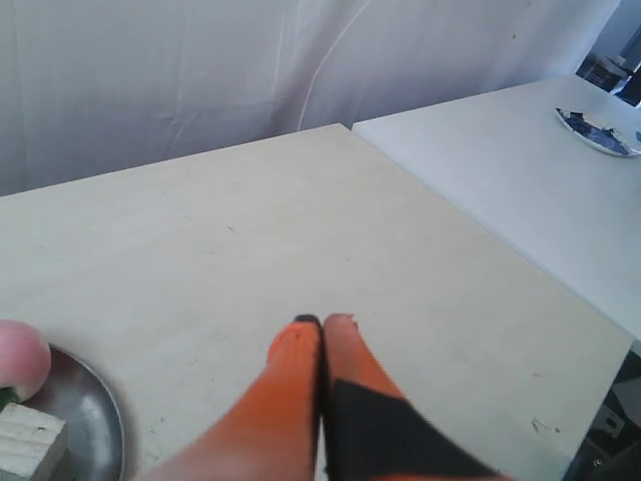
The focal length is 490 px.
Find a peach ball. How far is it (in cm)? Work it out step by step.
Position in the image: (20, 357)
Edge pixels: (25, 324), (25, 399)
Size in the image = 399 - 324 = 75 px
Actual size: about 6.6 cm
Distance from the camera = focal length * actual size / size in the image = 490 * 6.6 / 75 = 43.1 cm
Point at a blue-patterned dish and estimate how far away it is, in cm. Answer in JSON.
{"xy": [597, 132], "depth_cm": 156.2}
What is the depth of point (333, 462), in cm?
8.3
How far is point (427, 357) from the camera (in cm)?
65.4
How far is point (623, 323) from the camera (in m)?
0.83
